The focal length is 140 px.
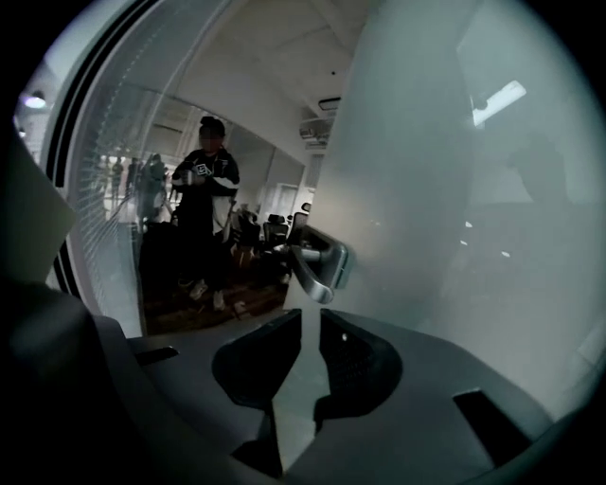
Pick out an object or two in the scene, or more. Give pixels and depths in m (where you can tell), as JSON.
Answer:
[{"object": "person", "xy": [208, 218], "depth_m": 0.848}, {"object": "handle", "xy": [317, 270]}]

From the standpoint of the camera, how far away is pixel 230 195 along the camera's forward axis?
2.879 feet

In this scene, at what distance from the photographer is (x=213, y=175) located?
74.7 cm

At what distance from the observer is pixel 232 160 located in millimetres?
822

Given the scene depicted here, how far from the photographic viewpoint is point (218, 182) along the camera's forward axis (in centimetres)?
76.6

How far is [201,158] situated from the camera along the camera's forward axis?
0.692 meters

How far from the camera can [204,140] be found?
0.632 m

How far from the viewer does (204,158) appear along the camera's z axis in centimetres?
70.2
